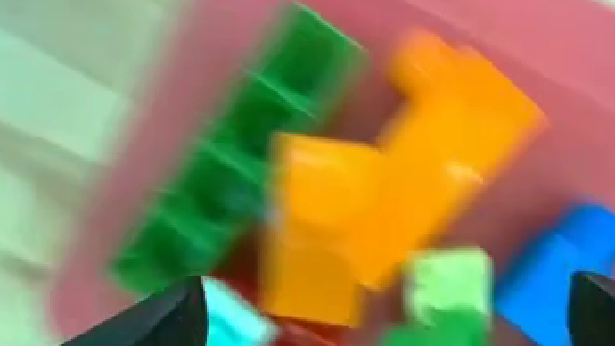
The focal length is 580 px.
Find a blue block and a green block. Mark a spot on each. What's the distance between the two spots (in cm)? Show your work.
Blue block: at (585, 247), depth ≈ 22.5 cm
Green block: at (287, 90), depth ≈ 22.1 cm
Gap across the image ≈ 13.0 cm
Depth gap = 22.5 - 22.1 = 0.4 cm
Straight-line distance = √(gap across the image² + depth gap²) = √(13.0² + 0.4²) = 13.0 cm
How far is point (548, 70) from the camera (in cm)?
25.0
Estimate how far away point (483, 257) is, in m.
0.235
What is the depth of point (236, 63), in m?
0.256
